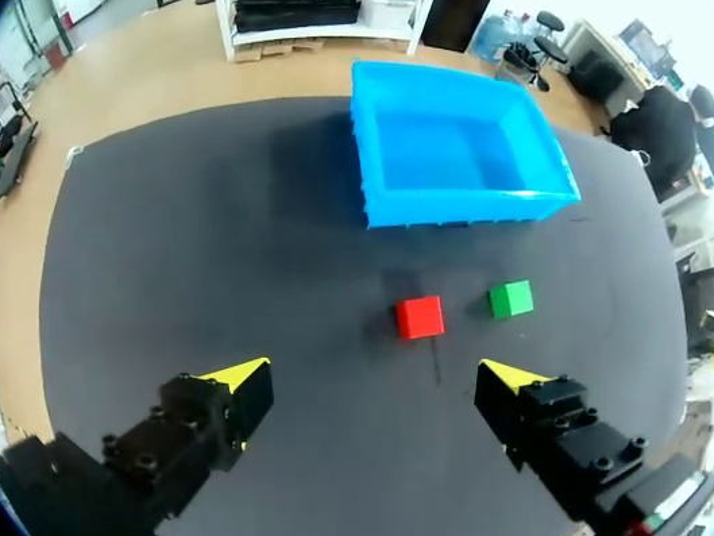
**Question:** what is distance of the box at (455,159) to the camera
1) 8.6 centimetres
2) 15.8 centimetres
3) 29.1 centimetres
4) 53.6 centimetres
**Answer:** 3)

**Question:** i need the depth for the red cube at (417,316)
1) 14.5 centimetres
2) 21.8 centimetres
**Answer:** 2)

**Question:** Measure how far the box at (455,159) and pixel (278,427) are from each other.
1) 32.4 centimetres
2) 16.4 centimetres
**Answer:** 1)

**Question:** How much greater is the camera distance to pixel (274,215) than to pixel (278,427)?
1) 4.9 centimetres
2) 2.8 centimetres
**Answer:** 1)

**Question:** How distant is the red cube at (417,316) from pixel (274,215)?
1) 33.3 centimetres
2) 48.4 centimetres
3) 15.8 centimetres
4) 22.9 centimetres
**Answer:** 3)

**Question:** I'd like to know which is nearer the camera: pixel (608,211) or pixel (606,326).
1) pixel (606,326)
2) pixel (608,211)
**Answer:** 1)

**Question:** Please report the distance between the lens and pixel (460,344).
1) 12.4 centimetres
2) 24.2 centimetres
**Answer:** 2)

**Question:** Depth estimate for pixel (435,77), please.
1) 12.8 centimetres
2) 25.0 centimetres
**Answer:** 2)

